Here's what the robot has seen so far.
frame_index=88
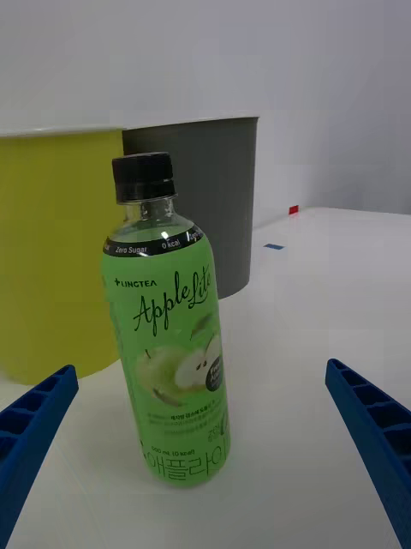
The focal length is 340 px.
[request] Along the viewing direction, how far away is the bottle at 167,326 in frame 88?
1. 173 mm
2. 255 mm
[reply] 1
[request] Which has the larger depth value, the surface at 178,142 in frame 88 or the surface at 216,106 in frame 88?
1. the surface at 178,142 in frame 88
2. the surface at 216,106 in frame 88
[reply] 2
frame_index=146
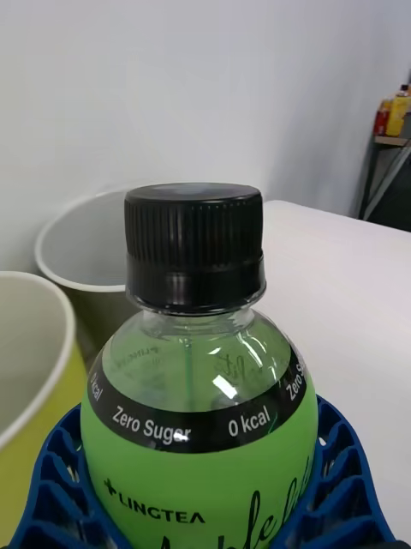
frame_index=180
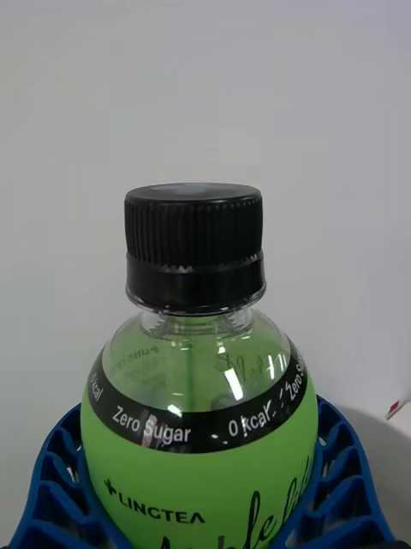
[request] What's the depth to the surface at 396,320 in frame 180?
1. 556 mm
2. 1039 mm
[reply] 1
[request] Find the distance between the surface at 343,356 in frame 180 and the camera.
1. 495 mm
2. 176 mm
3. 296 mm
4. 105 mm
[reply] 1
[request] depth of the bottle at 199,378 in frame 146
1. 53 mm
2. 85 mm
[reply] 2
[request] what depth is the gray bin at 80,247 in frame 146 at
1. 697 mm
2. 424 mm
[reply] 2
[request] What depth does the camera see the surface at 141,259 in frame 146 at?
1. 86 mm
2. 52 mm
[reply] 1
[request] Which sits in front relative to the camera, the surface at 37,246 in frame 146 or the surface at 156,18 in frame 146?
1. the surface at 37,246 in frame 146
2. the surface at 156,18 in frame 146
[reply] 1
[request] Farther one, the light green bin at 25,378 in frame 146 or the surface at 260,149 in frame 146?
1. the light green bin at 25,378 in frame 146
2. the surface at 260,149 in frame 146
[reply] 2
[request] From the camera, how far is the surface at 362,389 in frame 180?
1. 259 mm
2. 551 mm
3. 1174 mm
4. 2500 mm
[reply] 2
